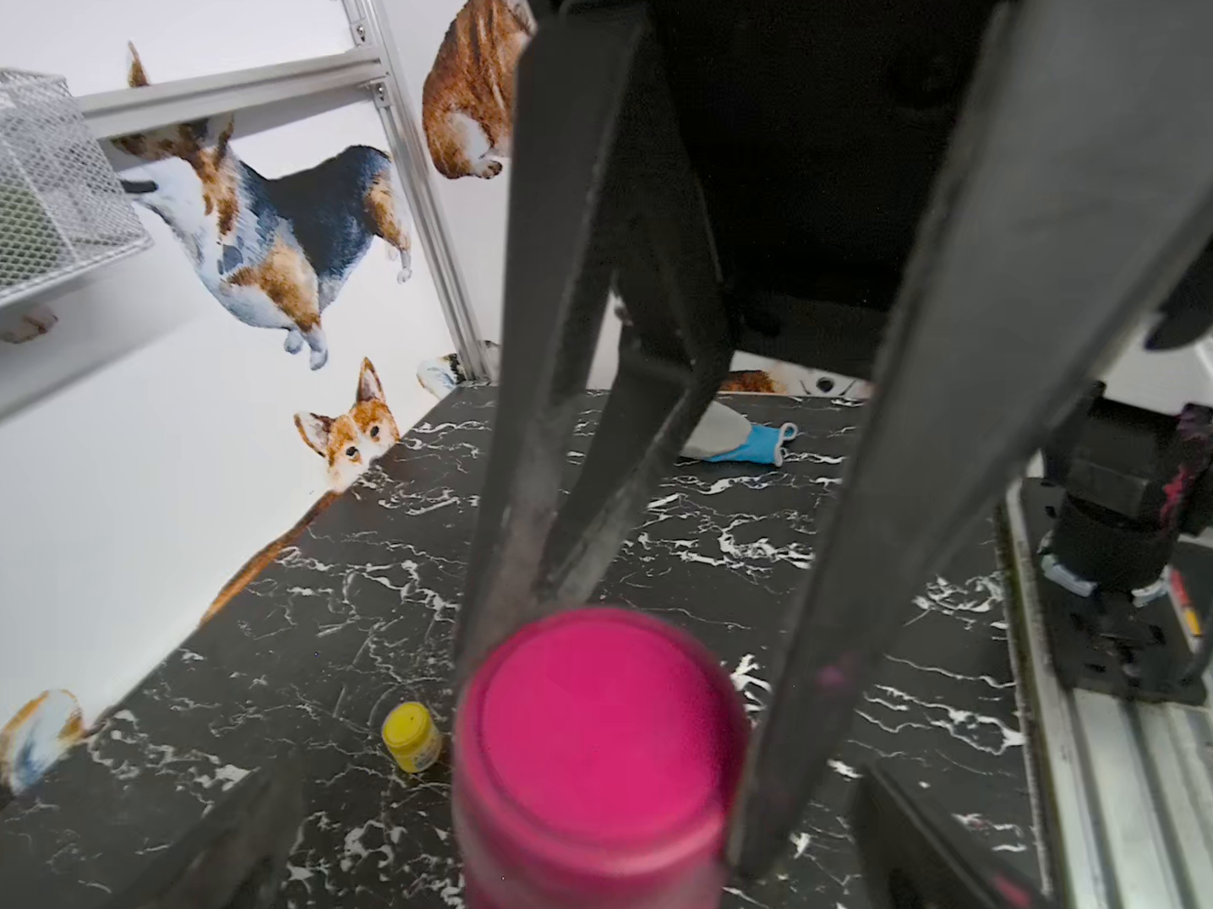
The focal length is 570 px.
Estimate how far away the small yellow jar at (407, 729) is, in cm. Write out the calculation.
Physical span ≈ 4.5 cm
Opposite edges: (395, 708), (429, 766)
Span in the image = √((429 − 395)² + (766 − 708)²) = 67 px
Depth = focal length × physical span ÷ span in the image = 570 × 4.5 ÷ 67 = 38.3 cm
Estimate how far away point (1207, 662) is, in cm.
35.7
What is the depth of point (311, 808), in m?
0.40
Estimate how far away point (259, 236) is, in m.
0.66
